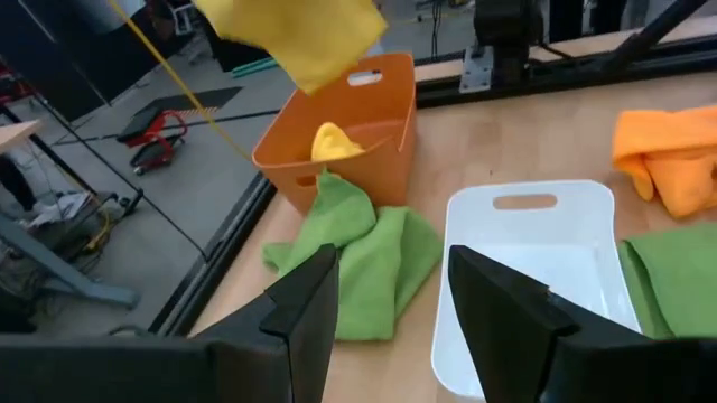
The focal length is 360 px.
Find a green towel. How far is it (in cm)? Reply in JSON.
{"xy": [392, 245], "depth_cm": 37.1}
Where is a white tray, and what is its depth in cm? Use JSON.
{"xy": [551, 241], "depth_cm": 37.7}
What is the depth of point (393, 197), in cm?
47.1
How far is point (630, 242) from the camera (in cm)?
33.0
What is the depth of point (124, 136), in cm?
327.5
